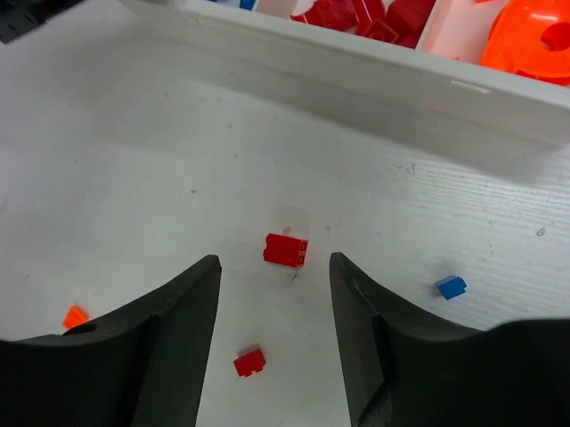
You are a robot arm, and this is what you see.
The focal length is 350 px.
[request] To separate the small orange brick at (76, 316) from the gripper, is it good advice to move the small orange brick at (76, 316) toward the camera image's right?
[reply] No
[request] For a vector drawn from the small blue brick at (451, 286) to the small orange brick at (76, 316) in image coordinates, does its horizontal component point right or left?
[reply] Left
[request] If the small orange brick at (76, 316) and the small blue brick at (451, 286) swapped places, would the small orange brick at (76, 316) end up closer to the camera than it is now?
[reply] Yes
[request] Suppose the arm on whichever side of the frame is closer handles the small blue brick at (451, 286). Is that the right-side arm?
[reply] Yes
